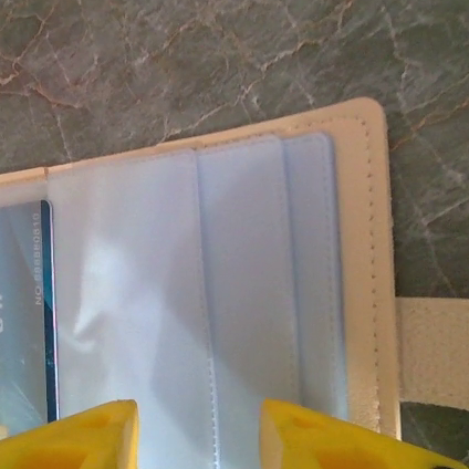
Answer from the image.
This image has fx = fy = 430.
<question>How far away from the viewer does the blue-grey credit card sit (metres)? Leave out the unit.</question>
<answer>0.140</answer>
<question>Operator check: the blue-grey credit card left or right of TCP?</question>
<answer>left</answer>
